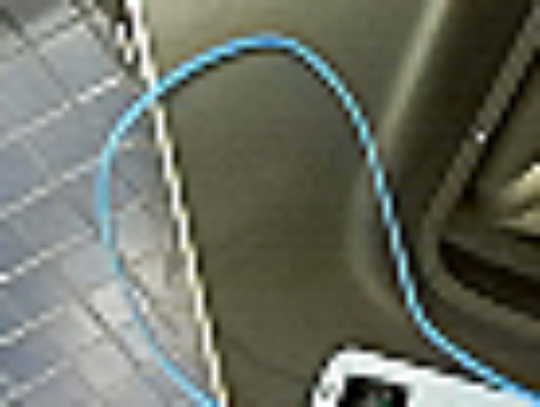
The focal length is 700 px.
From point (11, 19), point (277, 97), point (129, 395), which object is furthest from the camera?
point (129, 395)

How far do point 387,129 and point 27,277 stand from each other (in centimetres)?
46.5

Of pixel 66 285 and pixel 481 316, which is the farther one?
pixel 66 285

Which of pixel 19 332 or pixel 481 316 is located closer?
pixel 481 316

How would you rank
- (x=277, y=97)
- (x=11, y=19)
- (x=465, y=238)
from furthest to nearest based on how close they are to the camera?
(x=11, y=19) → (x=465, y=238) → (x=277, y=97)

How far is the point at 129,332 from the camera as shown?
2.388ft

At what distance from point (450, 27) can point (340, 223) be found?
11.0 centimetres

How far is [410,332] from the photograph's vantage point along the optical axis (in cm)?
36.8

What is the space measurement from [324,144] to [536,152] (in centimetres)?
10.1

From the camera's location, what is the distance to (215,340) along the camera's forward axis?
0.351 meters

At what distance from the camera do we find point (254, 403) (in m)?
0.359

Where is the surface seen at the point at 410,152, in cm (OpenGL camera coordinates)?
(7.0, 2.5, -34.2)

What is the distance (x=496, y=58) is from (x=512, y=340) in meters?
0.162

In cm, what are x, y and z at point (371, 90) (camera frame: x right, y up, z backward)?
(5.0, 5.5, -33.9)

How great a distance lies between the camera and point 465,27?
331 mm

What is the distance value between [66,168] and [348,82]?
0.397 meters

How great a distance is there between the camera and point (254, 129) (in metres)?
0.335

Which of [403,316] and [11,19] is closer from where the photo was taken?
[403,316]

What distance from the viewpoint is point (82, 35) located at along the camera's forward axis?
0.633 metres

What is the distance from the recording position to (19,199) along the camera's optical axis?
674 mm

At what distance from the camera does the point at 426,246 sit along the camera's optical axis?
1.098 feet

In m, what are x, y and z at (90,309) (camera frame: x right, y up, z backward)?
(-0.170, -0.104, -0.716)

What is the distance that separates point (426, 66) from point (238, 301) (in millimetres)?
148
